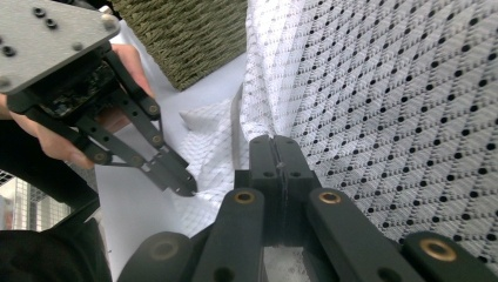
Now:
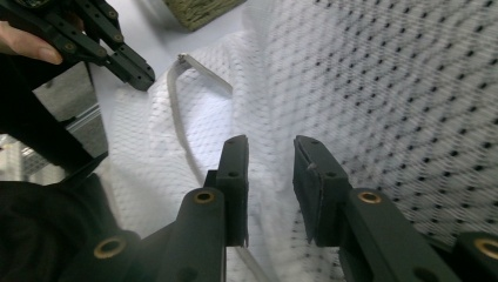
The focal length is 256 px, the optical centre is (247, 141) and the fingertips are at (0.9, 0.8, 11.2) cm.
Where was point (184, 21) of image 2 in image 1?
[174, 83]
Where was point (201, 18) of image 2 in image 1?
[189, 78]
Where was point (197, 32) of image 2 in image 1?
[187, 91]
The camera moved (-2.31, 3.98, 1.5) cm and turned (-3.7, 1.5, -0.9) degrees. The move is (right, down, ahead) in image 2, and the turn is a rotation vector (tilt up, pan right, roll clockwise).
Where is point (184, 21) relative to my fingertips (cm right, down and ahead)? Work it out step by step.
Same point in image 1: (174, 83)
Lens distortion: small
Corrected for the turn = (174, 83) rotated by (3.7, -1.5, 0.9) degrees = (166, 64)
Parallax in y = 64 - 21 = 43 px
Pixels from centre = 64 - 141 = -77 px
Depth = (focal length * move down - pixels from centre * move ahead) / parallax = (256 * 3.98 - (-77) * 1.5) / 43 = (1018.88 - (-115.5)) / 43 = 1134.38 / 43 = 26.4 cm
Right of the camera = (x - centre x) * depth / focal length = (184 - 247) * 26.4 / 256 = -6.5 cm
Down from the camera = (y - centre y) * depth / focal length = (21 - 141) * 26.4 / 256 = -12.4 cm
From the fingertips = (right, down, depth) - fingertips = (-6.5, -12.4, 26.4) - (0.9, 0.8, 11.2) = (-7.4, -13.2, 15.2) cm
Between the fingers? no
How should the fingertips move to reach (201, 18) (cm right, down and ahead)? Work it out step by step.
Same point in image 1: (189, 78)
Lens distortion: small
Corrected for the turn = (189, 78) rotated by (3.7, -1.5, 0.9) degrees = (182, 59)
Parallax in y = 59 - 18 = 41 px
Pixels from centre = 59 - 141 = -82 px
Depth = (focal length * move down - pixels from centre * move ahead) / parallax = (256 * 3.98 - (-82) * 1.5) / 41 = (1018.88 - (-123)) / 41 = 1141.88 / 41 = 27.9 cm
Right of the camera ~ -5.1 cm
Down from the camera ~ -13.5 cm
From the fingertips = (right, down, depth) - fingertips = (-5.1, -13.5, 27.9) - (0.9, 0.8, 11.2) = (-6.0, -14.3, 16.7) cm
Between the fingers? no
